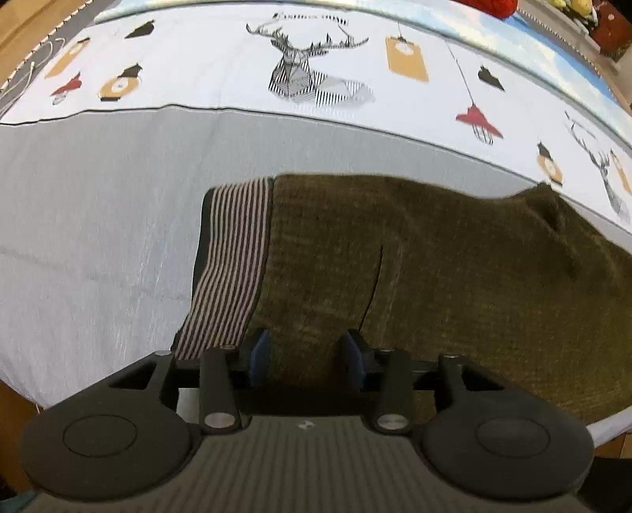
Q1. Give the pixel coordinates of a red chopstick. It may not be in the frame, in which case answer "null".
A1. null

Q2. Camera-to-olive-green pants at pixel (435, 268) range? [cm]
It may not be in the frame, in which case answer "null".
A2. 17.0 centimeters

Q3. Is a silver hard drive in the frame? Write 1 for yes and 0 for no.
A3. 0

